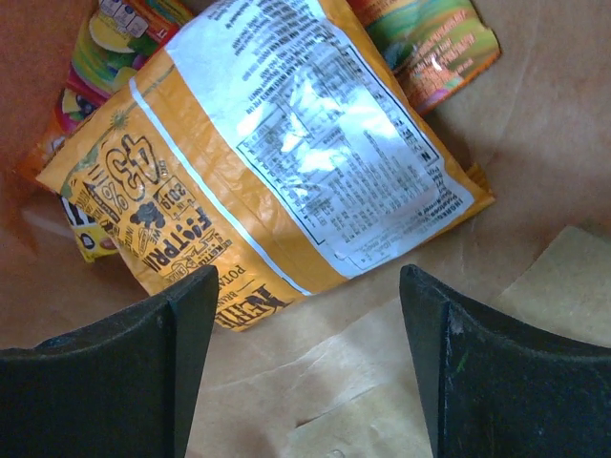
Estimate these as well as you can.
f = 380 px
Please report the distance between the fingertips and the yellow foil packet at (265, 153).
I'd put it at 0.051 m.
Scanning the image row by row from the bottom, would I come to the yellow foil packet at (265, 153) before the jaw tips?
No.
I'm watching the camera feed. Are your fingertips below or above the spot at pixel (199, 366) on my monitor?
In the image, the fingertips are above the spot at pixel (199, 366).
